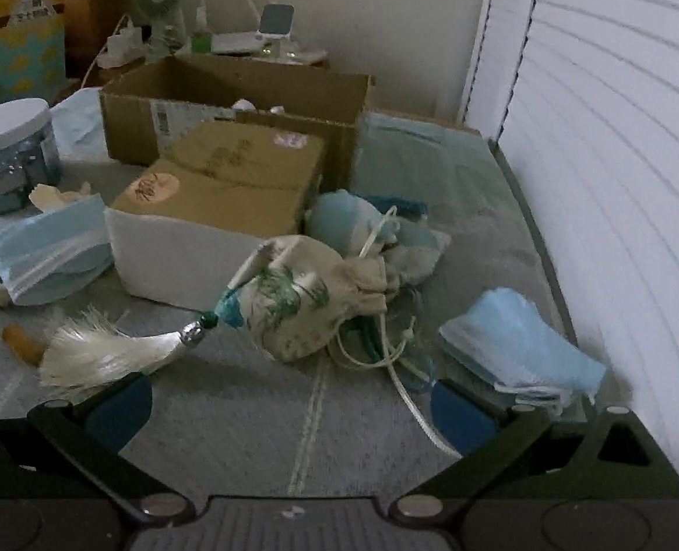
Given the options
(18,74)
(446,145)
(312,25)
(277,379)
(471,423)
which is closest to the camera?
(471,423)

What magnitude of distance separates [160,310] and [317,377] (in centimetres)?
9.5

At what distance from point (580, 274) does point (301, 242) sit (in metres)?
0.21

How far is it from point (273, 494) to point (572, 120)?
353 millimetres

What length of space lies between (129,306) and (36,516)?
198 millimetres

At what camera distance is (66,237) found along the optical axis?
0.22 m

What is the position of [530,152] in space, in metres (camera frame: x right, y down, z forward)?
(0.202, -0.127, 0.411)

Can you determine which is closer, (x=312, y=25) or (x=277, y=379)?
(x=277, y=379)

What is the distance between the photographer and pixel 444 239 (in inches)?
10.89

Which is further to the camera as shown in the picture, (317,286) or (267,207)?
(267,207)

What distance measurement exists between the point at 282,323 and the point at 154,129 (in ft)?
0.77

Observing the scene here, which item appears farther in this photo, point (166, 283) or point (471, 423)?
point (166, 283)

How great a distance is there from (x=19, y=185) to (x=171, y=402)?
0.24 m

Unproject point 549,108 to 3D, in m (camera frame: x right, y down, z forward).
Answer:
(0.209, -0.162, 0.367)

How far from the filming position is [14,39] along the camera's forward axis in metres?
0.61

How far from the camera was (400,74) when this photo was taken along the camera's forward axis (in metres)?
0.97

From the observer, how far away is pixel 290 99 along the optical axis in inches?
16.29

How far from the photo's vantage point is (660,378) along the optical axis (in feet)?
0.56

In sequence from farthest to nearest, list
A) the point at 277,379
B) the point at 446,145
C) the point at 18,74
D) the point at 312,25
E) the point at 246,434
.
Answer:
1. the point at 312,25
2. the point at 18,74
3. the point at 446,145
4. the point at 277,379
5. the point at 246,434

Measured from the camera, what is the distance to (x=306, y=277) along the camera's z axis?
0.599 feet

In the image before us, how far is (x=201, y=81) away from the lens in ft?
1.36

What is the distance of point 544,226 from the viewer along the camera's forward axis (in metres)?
0.36

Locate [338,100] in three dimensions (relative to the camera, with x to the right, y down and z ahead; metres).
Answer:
(0.002, -0.173, 0.407)
